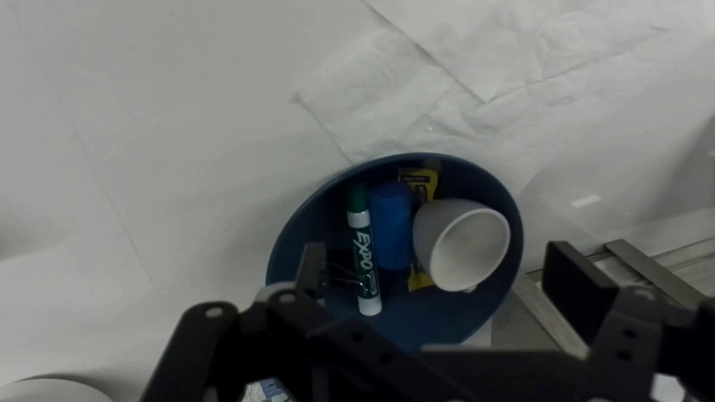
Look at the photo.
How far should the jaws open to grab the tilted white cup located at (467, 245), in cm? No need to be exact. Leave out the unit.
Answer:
7
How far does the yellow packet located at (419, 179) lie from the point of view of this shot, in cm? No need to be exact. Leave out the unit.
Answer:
30
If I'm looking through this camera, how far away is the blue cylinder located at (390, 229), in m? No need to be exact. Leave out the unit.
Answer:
0.30
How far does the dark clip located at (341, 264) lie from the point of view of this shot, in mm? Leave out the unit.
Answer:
326
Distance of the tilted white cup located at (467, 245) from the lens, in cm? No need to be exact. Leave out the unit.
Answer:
29
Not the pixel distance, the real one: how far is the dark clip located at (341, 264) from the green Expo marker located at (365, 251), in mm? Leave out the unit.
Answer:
30
